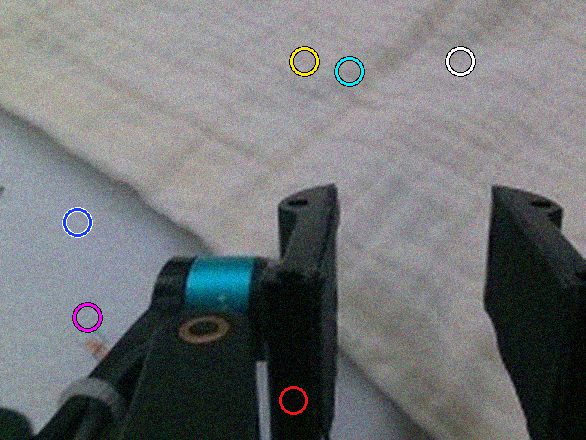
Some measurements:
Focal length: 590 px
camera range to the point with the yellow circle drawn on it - 18.1 centimeters.
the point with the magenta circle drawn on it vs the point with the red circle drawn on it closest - The point with the red circle drawn on it.
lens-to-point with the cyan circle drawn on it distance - 17.9 centimeters.
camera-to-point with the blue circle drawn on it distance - 14.8 centimeters.
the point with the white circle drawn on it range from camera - 18.3 centimeters.
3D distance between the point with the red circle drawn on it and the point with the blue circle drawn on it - 9.3 centimeters.
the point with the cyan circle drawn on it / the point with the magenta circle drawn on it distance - 10.2 centimeters.
